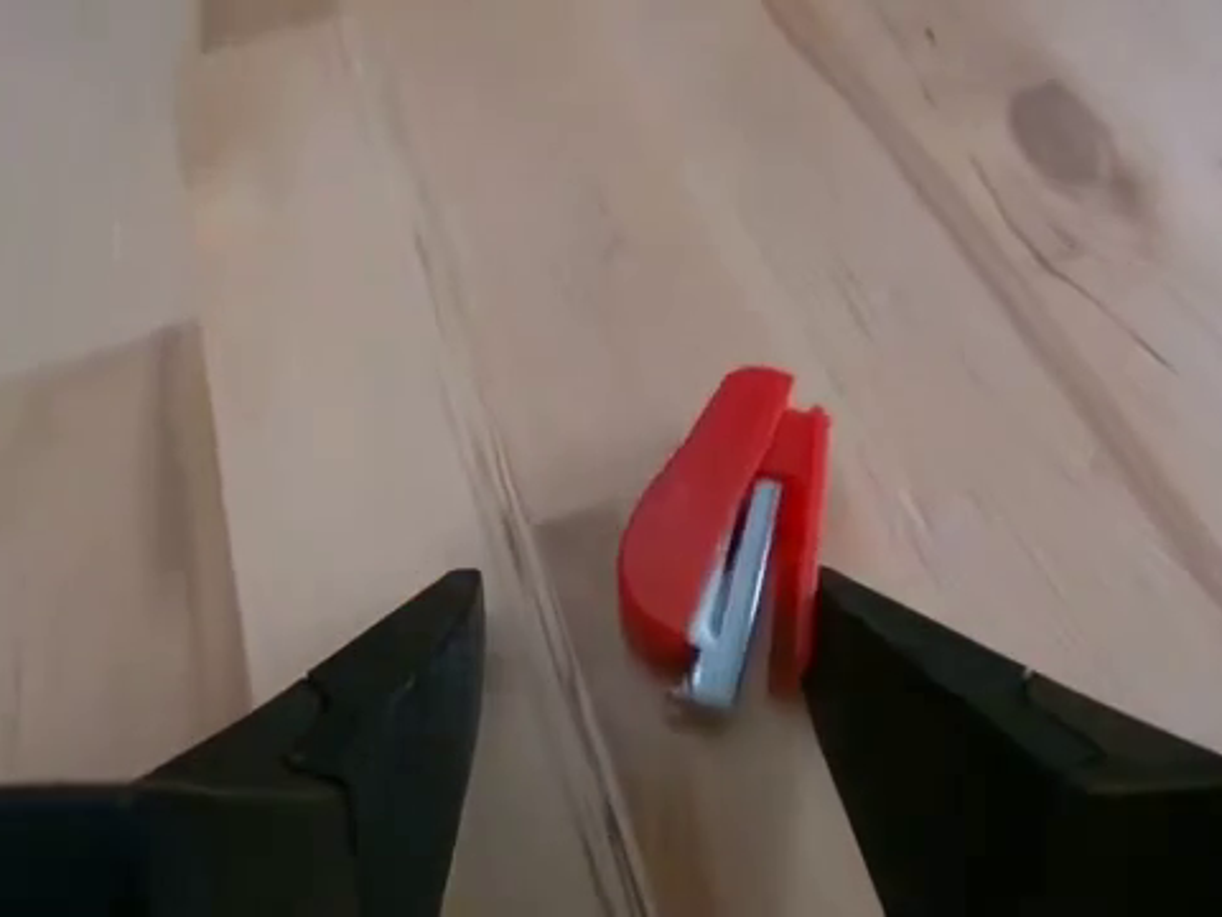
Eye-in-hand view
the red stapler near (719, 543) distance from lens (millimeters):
104
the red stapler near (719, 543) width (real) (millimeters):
24
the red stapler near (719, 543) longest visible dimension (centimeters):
5
